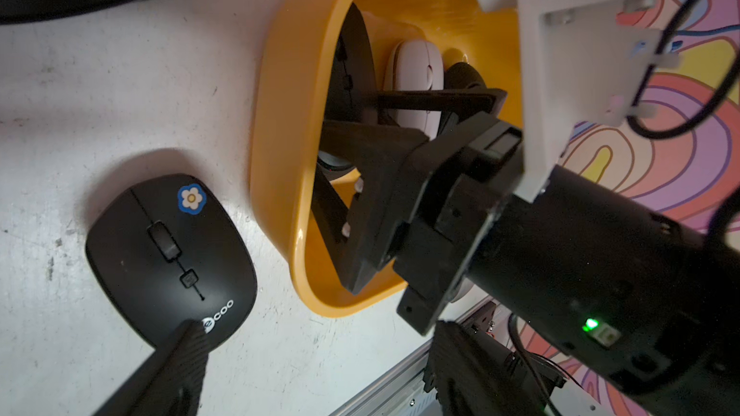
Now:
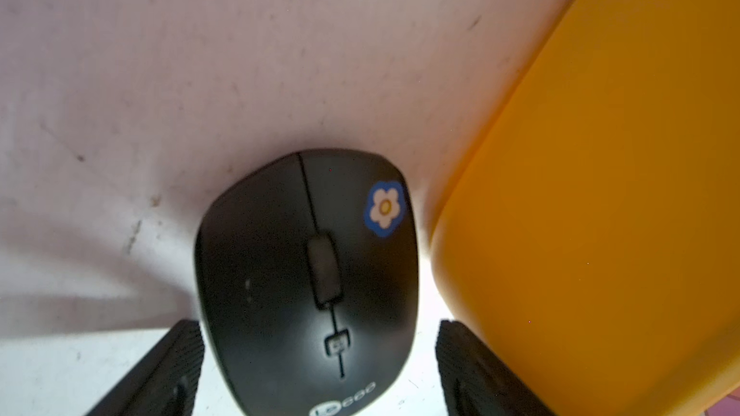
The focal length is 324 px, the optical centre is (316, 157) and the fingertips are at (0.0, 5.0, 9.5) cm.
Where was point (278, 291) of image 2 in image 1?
[141, 260]
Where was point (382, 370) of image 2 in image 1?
[230, 290]
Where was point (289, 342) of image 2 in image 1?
[158, 286]
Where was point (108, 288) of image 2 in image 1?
[44, 305]
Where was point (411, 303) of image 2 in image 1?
[229, 243]
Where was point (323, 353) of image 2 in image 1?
[182, 287]
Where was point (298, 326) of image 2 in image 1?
[160, 276]
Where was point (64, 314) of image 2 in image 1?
[18, 333]
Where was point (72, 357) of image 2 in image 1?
[31, 365]
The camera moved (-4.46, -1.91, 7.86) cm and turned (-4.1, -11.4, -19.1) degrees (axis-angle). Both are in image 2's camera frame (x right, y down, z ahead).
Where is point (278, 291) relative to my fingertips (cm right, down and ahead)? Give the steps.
Same point in image 1: (141, 260)
Lens distortion: small
Corrected for the turn = (141, 260) rotated by (4.1, 11.4, 19.1) degrees = (200, 181)
Shift in y = 181 - 291 = -110 px
Pixels from centre = 181 - 157 = 24 px
Depth = (focal length × move down - pixels from centre × move ahead) / shift = (324 × (-1.91) - 24 × 7.86) / (-110) = (-618.84 - 188.64) / (-110) = -807.48 / (-110) = 7.3 cm
Right of the camera = (x - centre x) × depth / focal length = (278 - 316) × 7.3 / 324 = -0.9 cm
Down from the camera = (y - centre y) × depth / focal length = (291 - 157) × 7.3 / 324 = 3.0 cm
From the fingertips = (right, down, depth) - fingertips = (-0.9, 3.0, 7.3) - (0.0, 5.0, 9.5) = (-0.9, -2.0, -2.2) cm
Would closing now pinch that exact spot? no
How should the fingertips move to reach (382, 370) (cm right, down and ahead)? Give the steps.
Same point in image 1: (230, 290)
Lens distortion: small
Corrected for the turn = (230, 290) rotated by (4.1, 11.4, 19.1) degrees = (264, 236)
Shift in y = 236 - 370 = -134 px
Pixels from centre = 236 - 157 = 79 px
Depth = (focal length × move down - pixels from centre × move ahead) / shift = (324 × (-1.91) - 79 × 7.86) / (-134) = (-618.84 - 620.94) / (-134) = -1239.78 / (-134) = 9.3 cm
Right of the camera ≈ 1.9 cm
Down from the camera ≈ 5.7 cm
From the fingertips = (right, down, depth) - fingertips = (1.9, 5.7, 9.3) - (0.0, 5.0, 9.5) = (1.9, 0.7, -0.2) cm
Would closing now pinch that exact spot? yes
